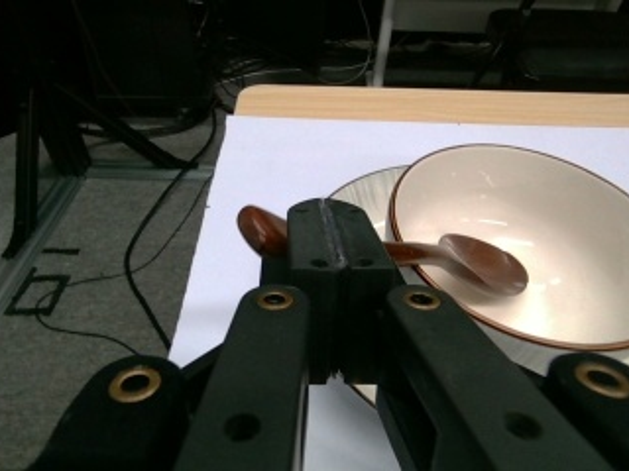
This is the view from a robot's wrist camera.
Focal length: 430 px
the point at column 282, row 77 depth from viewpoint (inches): 72
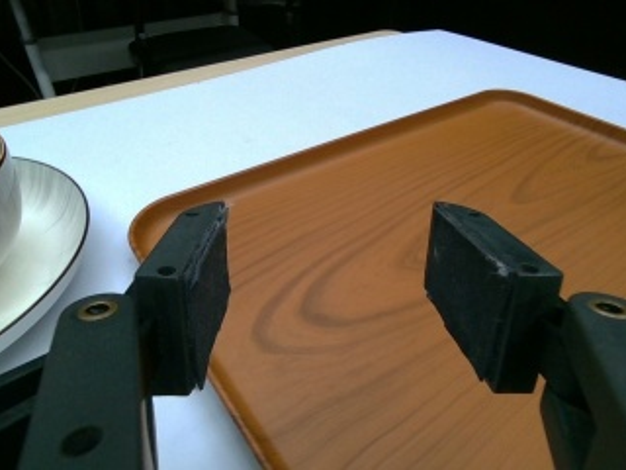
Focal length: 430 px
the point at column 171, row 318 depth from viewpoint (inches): 3
